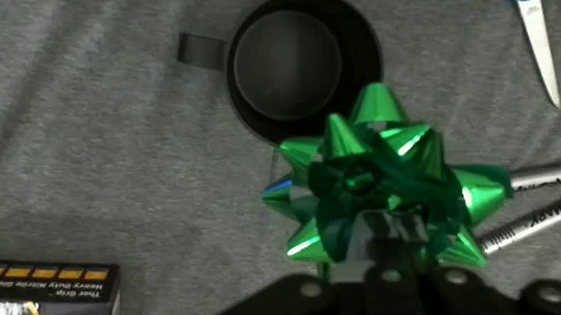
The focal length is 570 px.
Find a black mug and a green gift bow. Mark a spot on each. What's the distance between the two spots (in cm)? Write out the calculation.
Black mug: pixel (300, 58), depth: about 37.5 cm
Green gift bow: pixel (369, 167), depth: about 17.1 cm
Gap in the image plane: about 8.2 cm
Depth gap = 37.5 - 17.1 = 20.4 cm
Distance = sqrt(gap in the image plane^2 + depth gap^2) = sqrt(8.2^2 + 20.4^2) = 22.0 cm
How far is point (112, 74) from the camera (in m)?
0.38
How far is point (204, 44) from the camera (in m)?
0.38
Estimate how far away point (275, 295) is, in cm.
11.7
